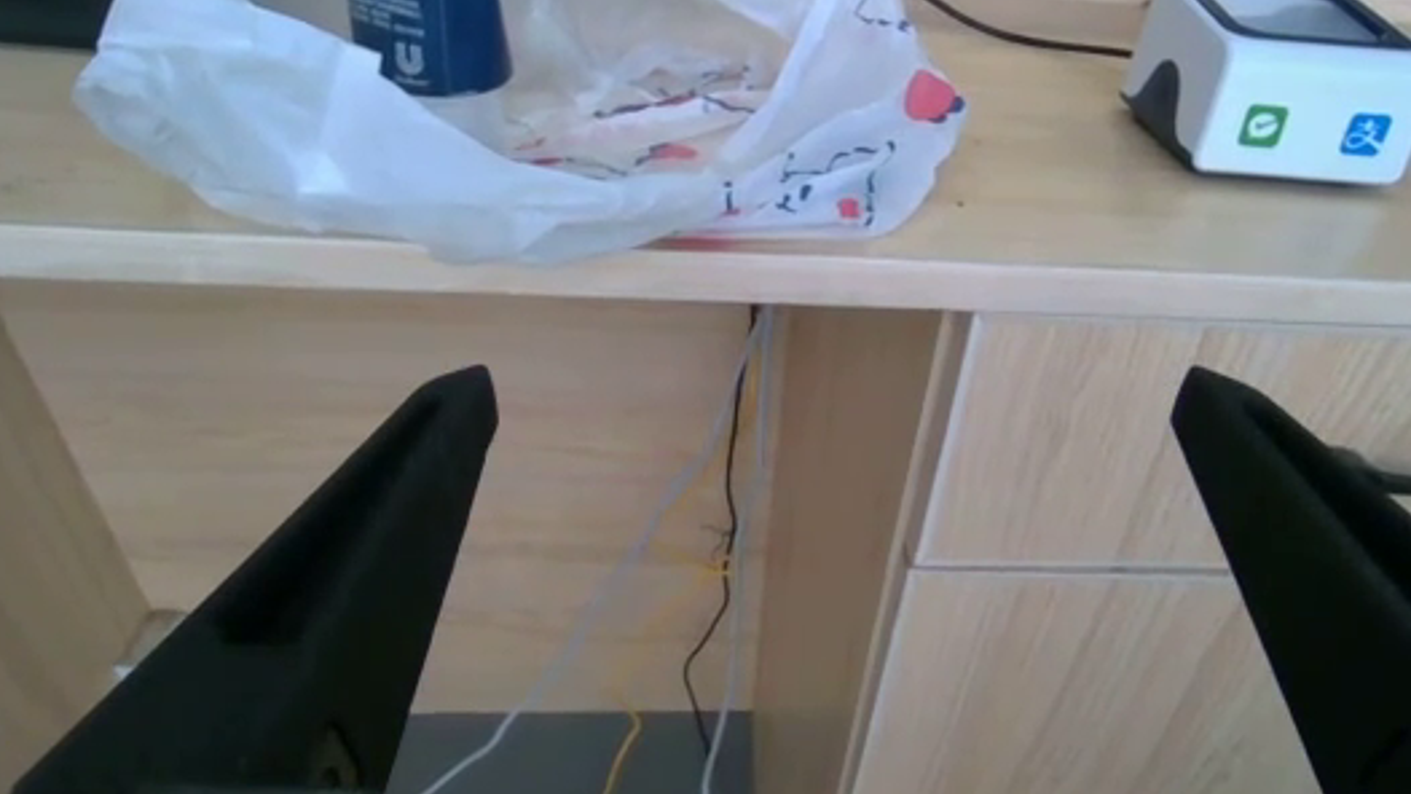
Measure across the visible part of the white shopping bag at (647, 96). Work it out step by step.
True size ≈ 29.3 cm
Edges: (76, 96), (961, 96)
Size in the image = 961 - 76 = 885 px
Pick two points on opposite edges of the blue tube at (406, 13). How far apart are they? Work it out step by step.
True size ≈ 5.5 cm
Edges: (350, 13), (500, 13)
Size in the image = 500 - 350 = 150 px
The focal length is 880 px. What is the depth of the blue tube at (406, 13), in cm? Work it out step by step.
Distance from the camera = focal length × true size / size in the image = 880 × 5.5 / 150 = 32.3 cm
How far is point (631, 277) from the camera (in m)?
0.297
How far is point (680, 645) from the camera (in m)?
1.122
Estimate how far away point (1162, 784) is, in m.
0.524
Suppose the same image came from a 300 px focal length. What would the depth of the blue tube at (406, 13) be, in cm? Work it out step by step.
Distance from the camera = focal length × true size / size in the image = 300 × 5.5 / 150 = 11.0 cm
